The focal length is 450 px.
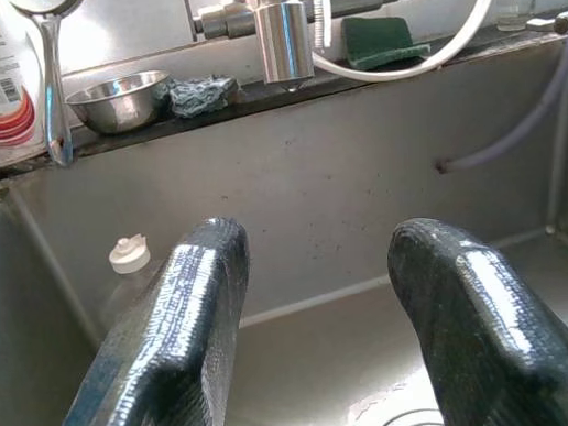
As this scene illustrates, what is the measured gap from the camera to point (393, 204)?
0.455 metres

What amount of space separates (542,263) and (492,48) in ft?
0.786

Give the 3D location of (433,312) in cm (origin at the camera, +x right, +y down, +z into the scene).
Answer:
(2.8, 1.8, 8.1)

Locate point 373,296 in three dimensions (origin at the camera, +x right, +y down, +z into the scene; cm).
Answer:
(10.0, 9.3, 48.6)

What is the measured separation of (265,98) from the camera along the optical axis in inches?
15.09

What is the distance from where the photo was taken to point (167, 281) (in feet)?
0.221

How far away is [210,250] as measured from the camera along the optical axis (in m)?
0.075

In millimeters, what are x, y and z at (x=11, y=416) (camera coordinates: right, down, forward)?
(-175, 131, 287)

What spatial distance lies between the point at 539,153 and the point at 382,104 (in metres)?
0.196

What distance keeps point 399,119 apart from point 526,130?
145 millimetres

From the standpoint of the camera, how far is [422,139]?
1.404 ft

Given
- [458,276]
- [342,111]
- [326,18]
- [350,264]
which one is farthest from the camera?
[350,264]

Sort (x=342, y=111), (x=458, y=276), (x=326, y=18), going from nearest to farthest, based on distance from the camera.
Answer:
(x=458, y=276)
(x=326, y=18)
(x=342, y=111)

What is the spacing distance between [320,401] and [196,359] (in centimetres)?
37.3

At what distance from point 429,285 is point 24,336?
0.338 metres

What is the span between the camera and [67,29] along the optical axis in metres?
0.376

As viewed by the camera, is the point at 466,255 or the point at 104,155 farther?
the point at 104,155

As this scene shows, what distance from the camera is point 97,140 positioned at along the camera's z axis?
369 mm

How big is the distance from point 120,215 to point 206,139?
10.3 cm

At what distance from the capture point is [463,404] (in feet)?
0.228

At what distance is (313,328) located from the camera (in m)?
0.466

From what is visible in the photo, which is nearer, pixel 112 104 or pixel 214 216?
pixel 112 104

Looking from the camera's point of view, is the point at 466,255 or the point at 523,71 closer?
the point at 466,255
